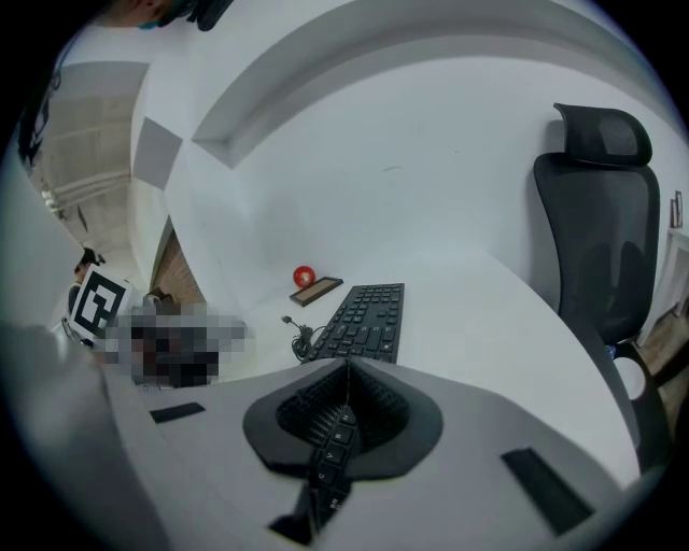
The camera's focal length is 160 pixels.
Operator: In terms of distance to the camera, which is greater: the point at [438, 301] or the point at [247, 179]?
Robot: the point at [247, 179]
Operator: Which one is farther, camera-wise: the point at [269, 338] or the point at [399, 239]?
Robot: the point at [399, 239]
Operator: Estimate the distance between the camera and the point at [453, 350]. Round it.
Robot: 18 cm
Operator: What's the camera's distance to the point at [241, 221]? Round it.
Robot: 61 cm
Operator: What's the depth of the point at [394, 217] in this frame? Round it.
Robot: 45 cm
